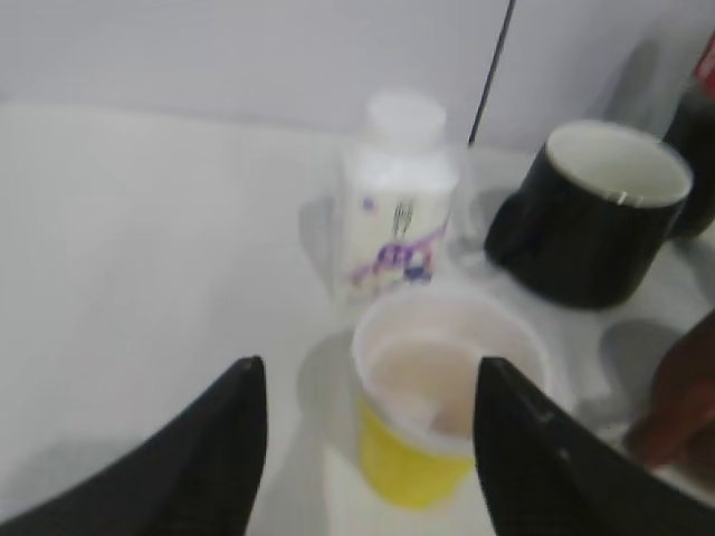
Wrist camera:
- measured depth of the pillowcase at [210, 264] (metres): not in view
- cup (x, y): [429, 463]
